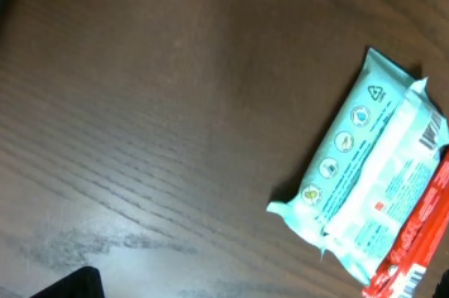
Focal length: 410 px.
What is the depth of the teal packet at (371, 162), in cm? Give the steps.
Actual size ~ 12.8 cm
Edges: (317, 246), (425, 79)
Size in pixels = sqrt((425 - 317)**2 + (246 - 79)**2) = 199 px
Depth = focal length * actual size / size in pixels = 410 * 12.8 / 199 = 26.4 cm
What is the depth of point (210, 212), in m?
0.269
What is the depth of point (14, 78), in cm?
24.6
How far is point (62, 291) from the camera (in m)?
0.080
